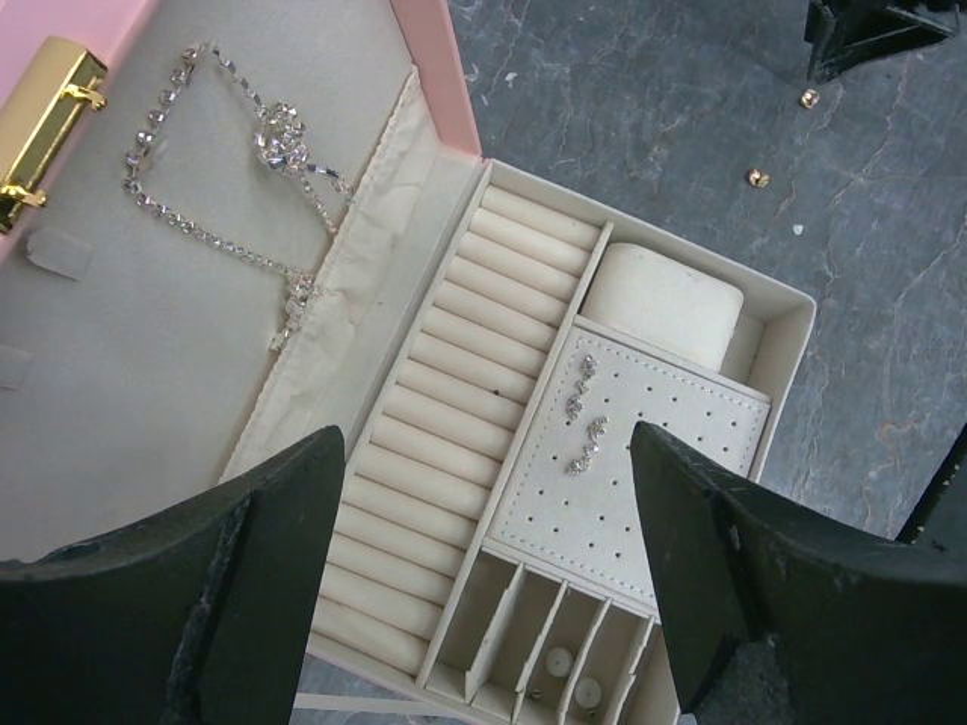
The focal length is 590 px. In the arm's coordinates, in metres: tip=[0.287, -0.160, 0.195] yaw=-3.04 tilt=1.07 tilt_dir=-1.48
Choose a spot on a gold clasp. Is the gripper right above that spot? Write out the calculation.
Gold clasp: at (62, 79)
Going straight down, the gripper lands at: (482, 456)
Offset right in the picture ≈ -0.066 m
Offset up in the picture ≈ 0.051 m
Picture right, in the arm's axes = (cos(yaw), sin(yaw)) = (cos(-3.04), sin(-3.04)) = (-0.995, -0.101)
Picture up, in the arm's axes = (-sin(yaw), cos(yaw)) = (0.101, -0.995)
Move = offset right × picture right + offset up × picture up = -0.066 × (-0.995, -0.101) + 0.051 × (0.101, -0.995) = (0.071, -0.044) m
Target = tip + move = (0.287, -0.160) + (0.071, -0.044) = (0.358, -0.204) m
Length of the move = √(0.071² + (-0.044)²) = 0.084 m
Lined up (within 0.02 m)? 0.084 ≥ 0.02, so no
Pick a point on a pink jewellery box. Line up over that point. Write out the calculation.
Pink jewellery box: at (469, 340)
Going straight down, the gripper lands at: (482, 456)
Offset right in the picture ≈ -0.006 m
Offset up in the picture ≈ 0.053 m
Picture right, in the arm's axes = (cos(yaw), sin(yaw)) = (cos(-3.04), sin(-3.04)) = (-0.995, -0.101)
Picture up, in the arm's axes = (-sin(yaw), cos(yaw)) = (0.101, -0.995)
Move = offset right × picture right + offset up × picture up = -0.006 × (-0.995, -0.101) + 0.053 × (0.101, -0.995) = (0.011, -0.052) m
Target = tip + move = (0.287, -0.160) + (0.011, -0.052) = (0.298, -0.212) m
Length of the move = √(0.011² + (-0.052)²) = 0.053 m
Lined up before the move (within 0.02 m)? 0.053 ≥ 0.02, so no
